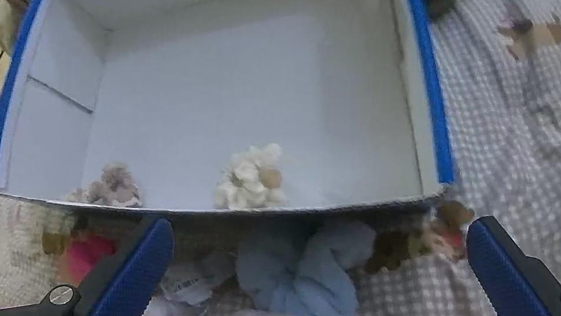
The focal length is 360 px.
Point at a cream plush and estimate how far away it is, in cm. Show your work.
Location: (252, 178)
Edges: (246, 150), (249, 208)
Size in pixels = √((249 − 246)² + (208 − 150)²) = 58 px
Physical size ≈ 4.0 cm
Depth = focal length × physical size ÷ size in pixels = 360 × 4.0 ÷ 58 = 24.8 cm
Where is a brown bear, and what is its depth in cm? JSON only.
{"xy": [401, 248], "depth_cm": 21.0}
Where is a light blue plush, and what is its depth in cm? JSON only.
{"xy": [308, 277], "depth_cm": 17.9}
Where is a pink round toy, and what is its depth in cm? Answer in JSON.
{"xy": [90, 254], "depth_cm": 23.0}
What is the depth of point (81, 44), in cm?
32.4
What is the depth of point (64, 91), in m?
0.296
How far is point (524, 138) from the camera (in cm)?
23.5
